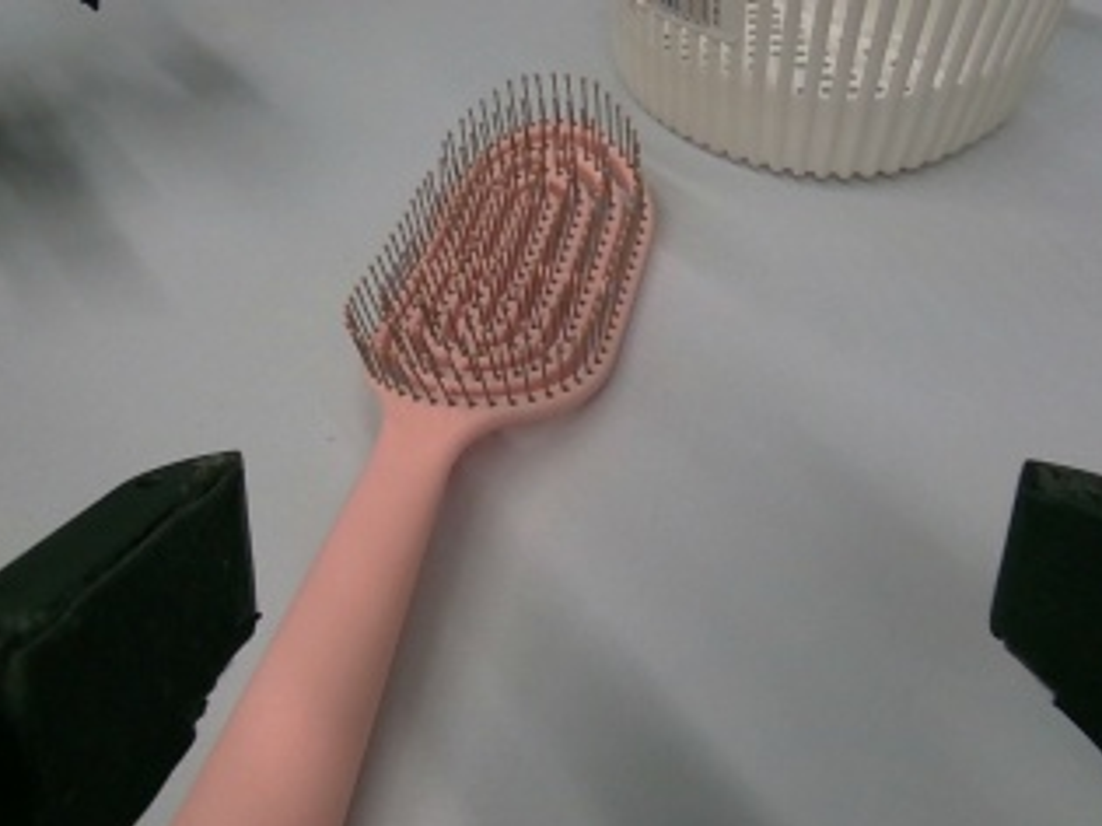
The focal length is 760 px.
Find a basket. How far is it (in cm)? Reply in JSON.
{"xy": [827, 89], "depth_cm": 22.0}
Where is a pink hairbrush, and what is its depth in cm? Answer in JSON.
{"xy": [491, 302], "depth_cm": 21.6}
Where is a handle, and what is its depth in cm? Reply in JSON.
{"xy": [274, 785], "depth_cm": 13.5}
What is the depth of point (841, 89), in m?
0.217
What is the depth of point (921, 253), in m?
0.224
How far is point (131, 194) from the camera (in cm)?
29.7
